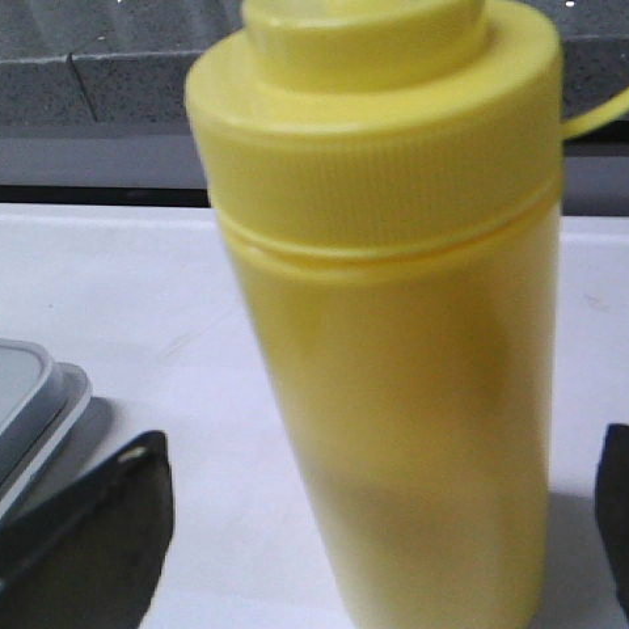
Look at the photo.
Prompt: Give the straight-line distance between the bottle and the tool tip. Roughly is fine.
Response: 6 centimeters

